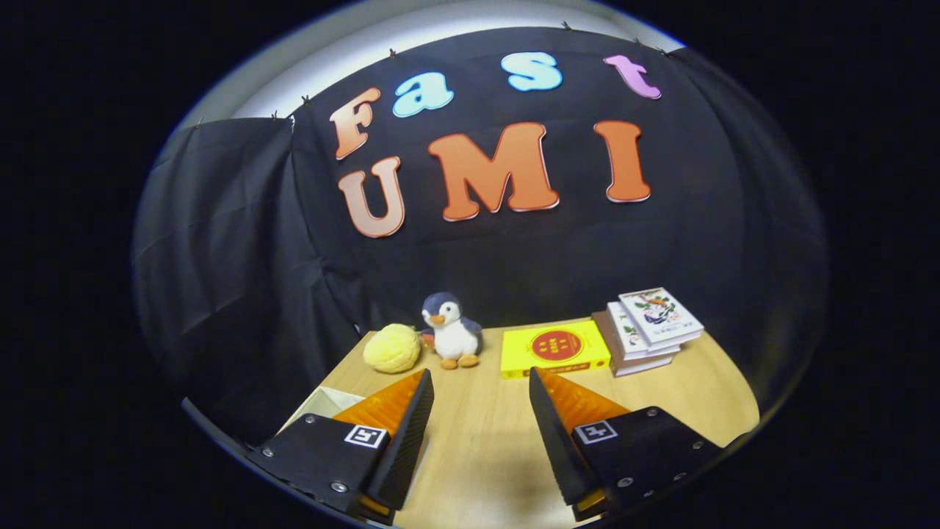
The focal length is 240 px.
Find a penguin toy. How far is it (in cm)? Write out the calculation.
Pixel: (451, 330)
Edge pixels: (433, 337), (475, 322)
Apparent size = √((475 − 433)² + (337 − 322)²) = 45 px
Physical size ≈ 11.6 cm
Distance from the camera = focal length × physical size / apparent size = 240 × 11.6 / 45 = 61.9 cm
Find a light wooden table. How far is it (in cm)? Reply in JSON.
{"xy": [476, 441], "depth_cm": 34.2}
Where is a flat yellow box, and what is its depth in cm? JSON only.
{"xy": [555, 347], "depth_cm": 52.4}
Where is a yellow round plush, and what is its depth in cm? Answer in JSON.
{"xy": [393, 349], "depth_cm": 56.7}
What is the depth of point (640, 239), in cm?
62.5
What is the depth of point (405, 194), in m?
0.762
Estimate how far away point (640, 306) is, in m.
0.504
